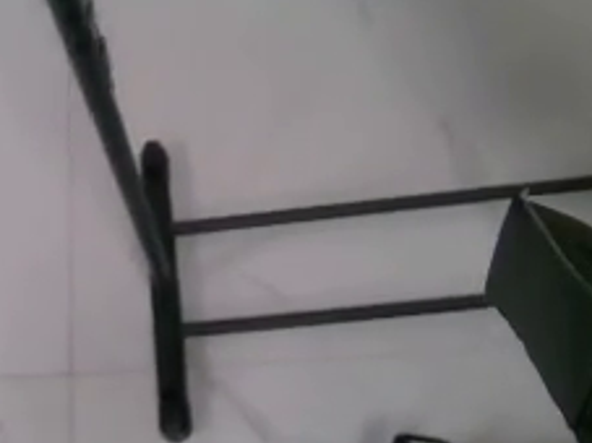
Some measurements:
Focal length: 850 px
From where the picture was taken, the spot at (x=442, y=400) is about 105.4 cm away.
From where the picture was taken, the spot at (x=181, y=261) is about 109.5 cm away.
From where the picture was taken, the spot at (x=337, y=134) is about 118.1 cm away.
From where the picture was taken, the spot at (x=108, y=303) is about 106.4 cm away.
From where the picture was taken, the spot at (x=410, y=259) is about 112.2 cm away.
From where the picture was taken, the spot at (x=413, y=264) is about 112.0 cm away.
